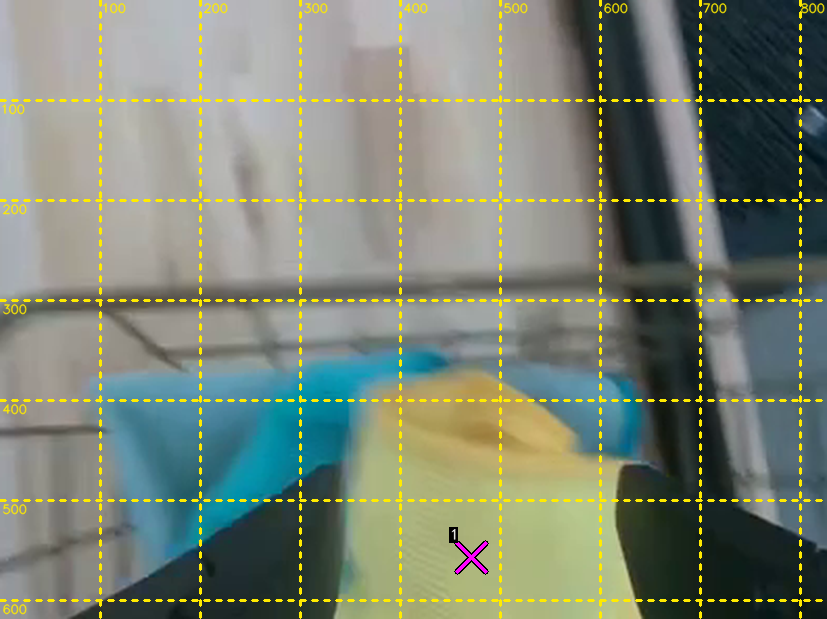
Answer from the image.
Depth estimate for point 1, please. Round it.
14 cm
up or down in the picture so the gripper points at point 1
Down
